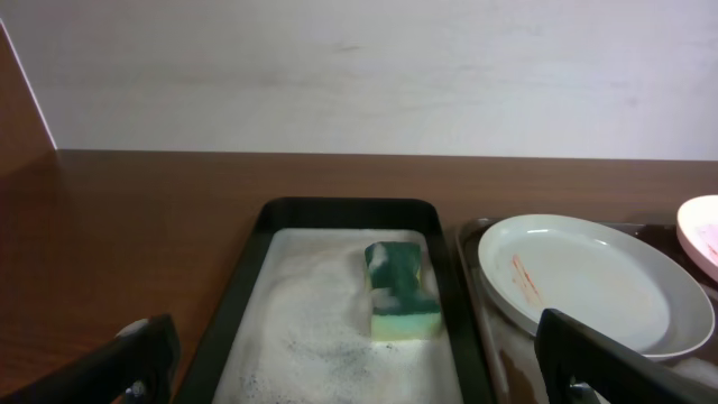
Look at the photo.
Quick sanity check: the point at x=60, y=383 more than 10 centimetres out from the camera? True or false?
false
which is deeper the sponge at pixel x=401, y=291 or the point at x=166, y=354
the sponge at pixel x=401, y=291
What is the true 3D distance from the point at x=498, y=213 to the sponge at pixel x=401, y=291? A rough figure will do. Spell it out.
twenty-two centimetres
